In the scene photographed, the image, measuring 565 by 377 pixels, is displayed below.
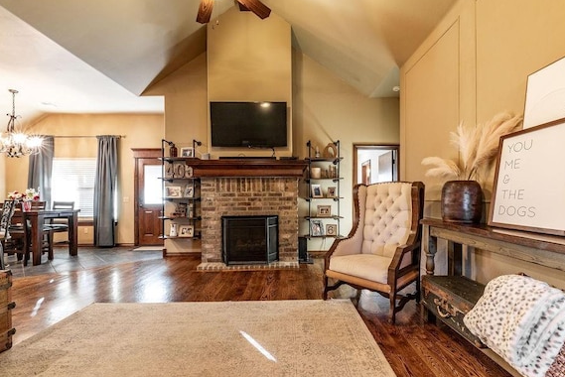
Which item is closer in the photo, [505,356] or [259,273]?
[505,356]

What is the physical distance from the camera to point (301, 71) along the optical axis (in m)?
5.23

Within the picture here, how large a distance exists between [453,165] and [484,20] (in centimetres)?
112

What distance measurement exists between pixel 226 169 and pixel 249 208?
71cm

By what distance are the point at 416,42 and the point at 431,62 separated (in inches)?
15.7

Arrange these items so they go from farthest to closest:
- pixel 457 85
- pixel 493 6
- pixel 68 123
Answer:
pixel 68 123 → pixel 457 85 → pixel 493 6

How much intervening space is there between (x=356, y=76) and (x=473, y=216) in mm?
3492

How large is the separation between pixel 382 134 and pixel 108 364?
4921 mm

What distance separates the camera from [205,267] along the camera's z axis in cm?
416

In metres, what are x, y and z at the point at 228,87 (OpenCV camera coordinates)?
(-0.86, -1.64, 4.69)

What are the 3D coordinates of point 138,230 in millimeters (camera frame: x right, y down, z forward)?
(-3160, 937, 6360)

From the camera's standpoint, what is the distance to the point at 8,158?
6.56m

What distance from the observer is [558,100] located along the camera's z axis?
144 cm

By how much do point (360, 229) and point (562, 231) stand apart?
71.6 inches

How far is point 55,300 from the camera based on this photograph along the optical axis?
2.92 m

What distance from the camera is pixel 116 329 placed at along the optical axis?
7.21 ft

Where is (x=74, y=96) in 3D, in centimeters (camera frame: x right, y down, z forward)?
(-385, -170, 547)

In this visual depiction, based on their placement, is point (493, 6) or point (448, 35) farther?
point (448, 35)

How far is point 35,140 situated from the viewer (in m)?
5.55

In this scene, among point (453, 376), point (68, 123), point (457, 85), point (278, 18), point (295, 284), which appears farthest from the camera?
point (68, 123)

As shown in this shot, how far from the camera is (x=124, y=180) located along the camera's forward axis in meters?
6.50

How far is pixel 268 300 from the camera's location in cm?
279

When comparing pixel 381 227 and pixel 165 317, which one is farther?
pixel 381 227
